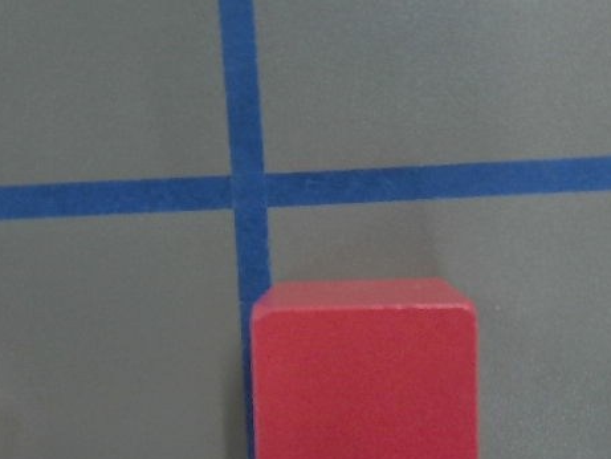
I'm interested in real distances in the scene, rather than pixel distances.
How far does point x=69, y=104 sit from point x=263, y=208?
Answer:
Looks like 65 mm.
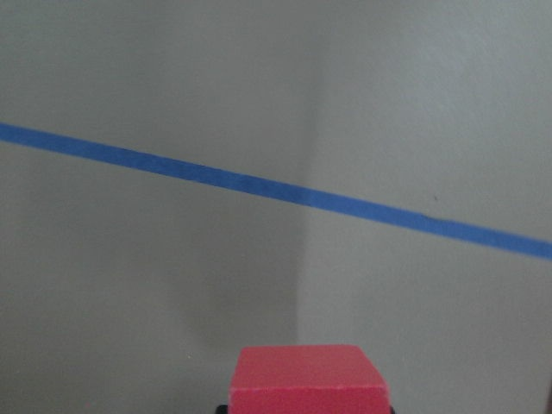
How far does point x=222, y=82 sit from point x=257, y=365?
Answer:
Looks like 158 mm.
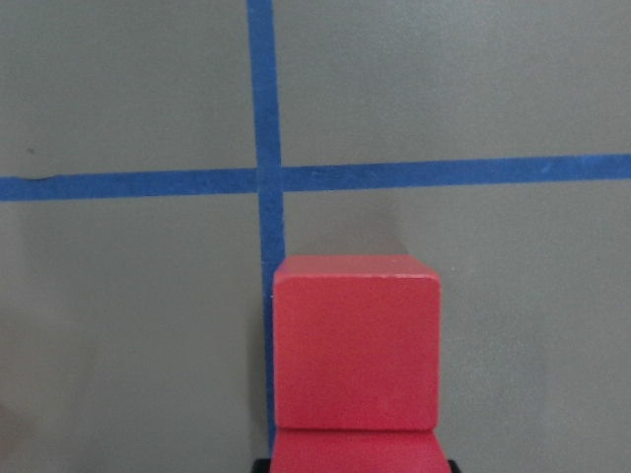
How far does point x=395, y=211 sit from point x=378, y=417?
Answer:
Looks like 80 mm.
